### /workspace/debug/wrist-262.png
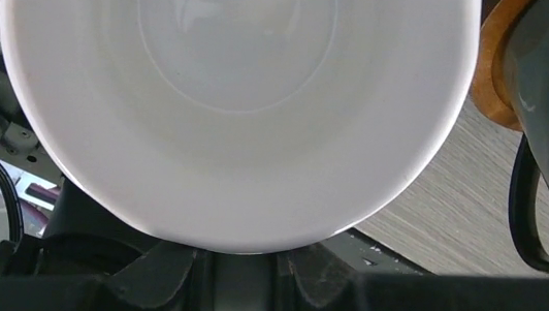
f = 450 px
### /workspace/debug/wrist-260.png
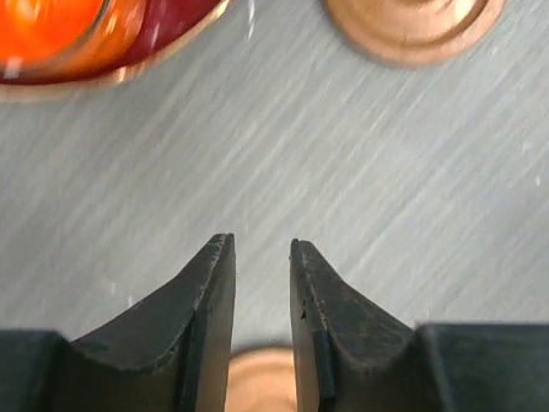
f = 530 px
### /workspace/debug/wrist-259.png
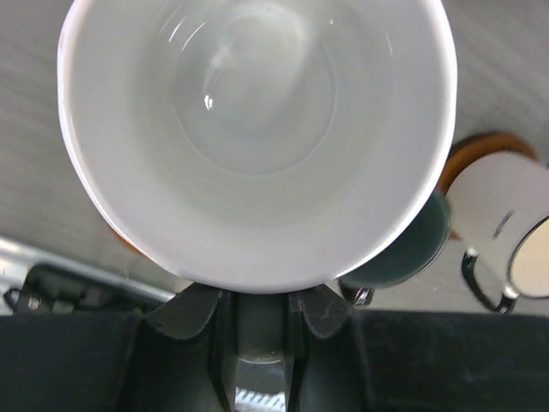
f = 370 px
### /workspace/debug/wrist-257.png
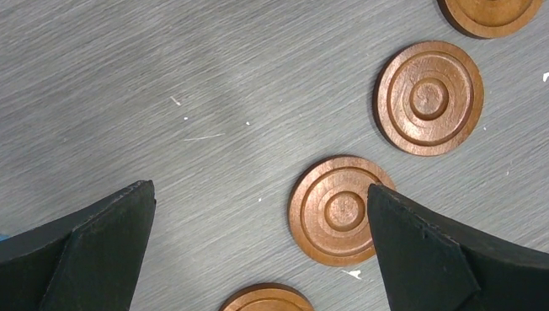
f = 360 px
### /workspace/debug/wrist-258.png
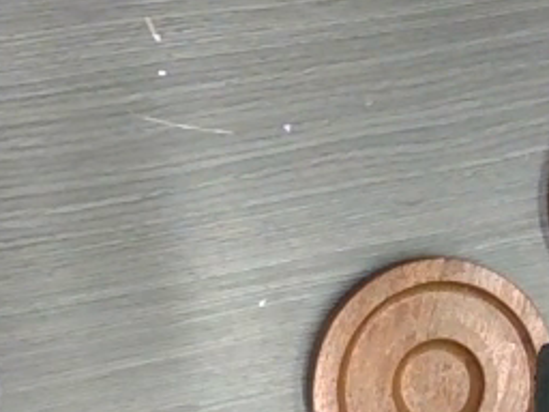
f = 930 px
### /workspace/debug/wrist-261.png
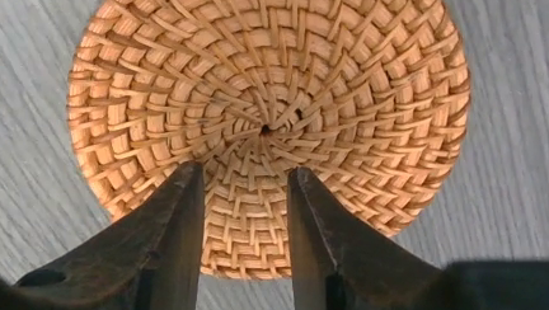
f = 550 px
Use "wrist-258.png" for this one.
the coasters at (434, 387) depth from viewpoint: 0.391 m.
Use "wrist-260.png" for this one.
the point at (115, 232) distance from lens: 0.327 m.
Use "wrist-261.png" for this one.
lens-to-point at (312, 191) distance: 0.121 m.
